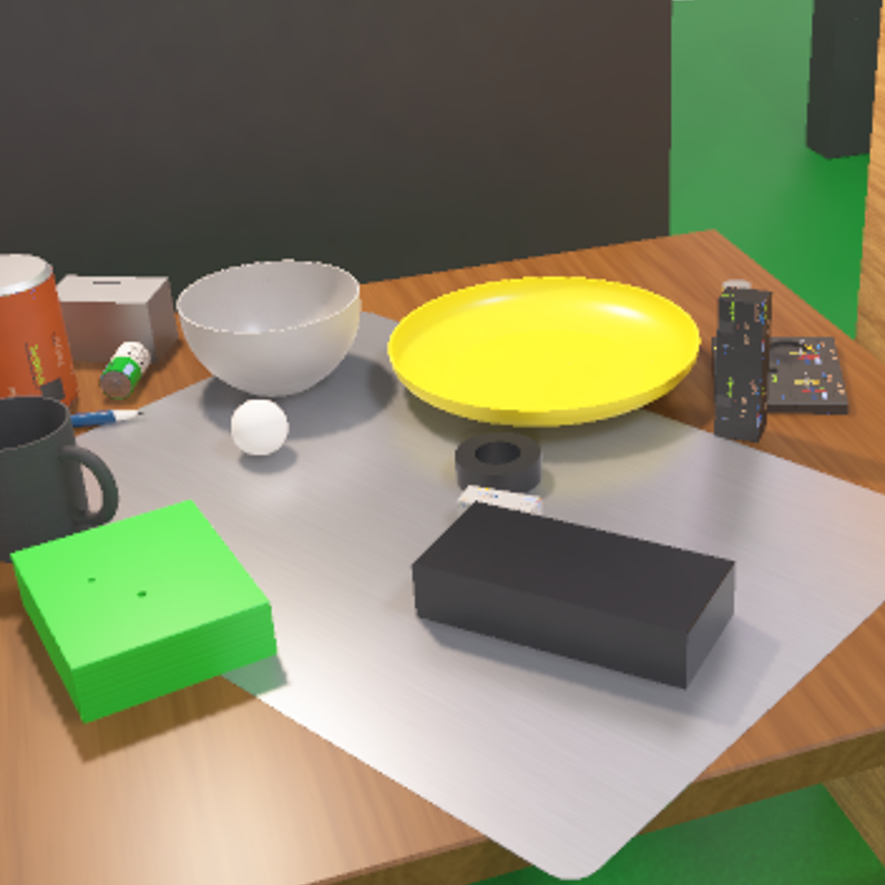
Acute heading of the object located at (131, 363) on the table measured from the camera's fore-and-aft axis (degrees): 7
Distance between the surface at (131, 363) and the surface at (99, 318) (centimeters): 6
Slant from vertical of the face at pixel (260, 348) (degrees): 5
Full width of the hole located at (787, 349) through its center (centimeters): 3
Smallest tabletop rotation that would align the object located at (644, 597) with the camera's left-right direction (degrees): 30
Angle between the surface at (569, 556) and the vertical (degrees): 90
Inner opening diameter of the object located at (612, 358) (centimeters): 24
